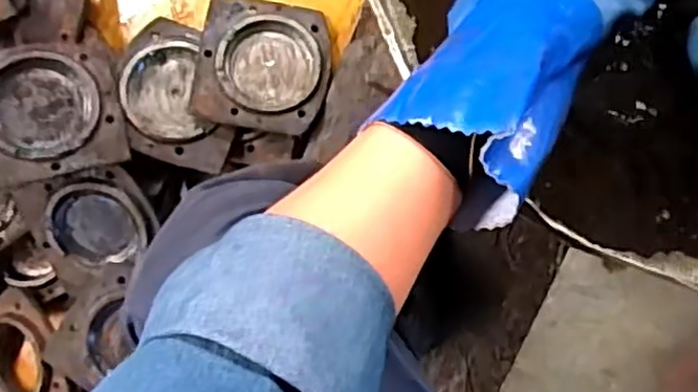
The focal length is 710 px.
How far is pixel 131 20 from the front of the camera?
0.891 m

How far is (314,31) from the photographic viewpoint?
81.5cm

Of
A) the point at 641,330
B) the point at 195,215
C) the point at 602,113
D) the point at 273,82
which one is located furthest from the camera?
the point at 273,82

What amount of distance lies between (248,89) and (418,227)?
20.40 inches

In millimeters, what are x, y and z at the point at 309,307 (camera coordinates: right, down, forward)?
(-15, 43, 282)

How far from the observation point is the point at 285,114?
793 mm

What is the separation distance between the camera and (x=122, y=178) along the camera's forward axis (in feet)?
2.632

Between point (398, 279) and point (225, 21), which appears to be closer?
point (398, 279)

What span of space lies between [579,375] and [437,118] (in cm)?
53.2

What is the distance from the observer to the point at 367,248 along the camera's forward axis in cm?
30.1

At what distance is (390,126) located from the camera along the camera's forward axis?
0.324 metres

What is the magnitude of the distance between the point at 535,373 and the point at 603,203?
327 millimetres

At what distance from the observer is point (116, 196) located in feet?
2.664

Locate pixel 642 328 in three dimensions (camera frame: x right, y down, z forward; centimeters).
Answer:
(31.1, 14.1, 72.4)

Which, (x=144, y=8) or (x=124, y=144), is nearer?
(x=124, y=144)

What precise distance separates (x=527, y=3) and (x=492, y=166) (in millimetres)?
88

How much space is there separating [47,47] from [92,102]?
0.268ft

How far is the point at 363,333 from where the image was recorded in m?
0.296

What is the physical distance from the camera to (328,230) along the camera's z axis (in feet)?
0.981

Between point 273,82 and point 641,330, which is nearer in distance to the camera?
point 641,330

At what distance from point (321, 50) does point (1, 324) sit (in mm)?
495

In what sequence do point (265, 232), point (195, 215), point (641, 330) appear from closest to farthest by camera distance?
1. point (265, 232)
2. point (195, 215)
3. point (641, 330)

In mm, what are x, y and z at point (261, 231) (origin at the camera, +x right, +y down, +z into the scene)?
(-35, 14, 298)
